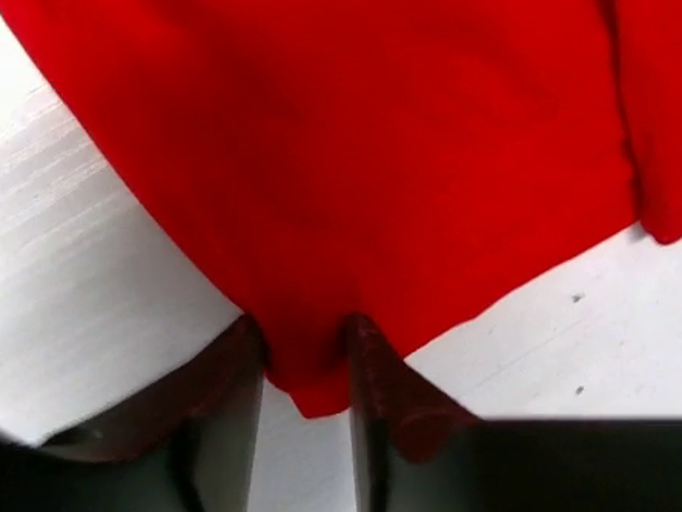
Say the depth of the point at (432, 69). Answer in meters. The camera is 0.135 meters from the point at (432, 69).
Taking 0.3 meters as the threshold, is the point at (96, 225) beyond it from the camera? no
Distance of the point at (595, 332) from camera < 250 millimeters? yes
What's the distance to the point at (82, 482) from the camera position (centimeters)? Close to 4.6 centimeters.
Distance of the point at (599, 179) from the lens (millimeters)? It's roughly 162 millimeters from the lens.
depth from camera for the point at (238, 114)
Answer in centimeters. Close to 12.5 centimeters.
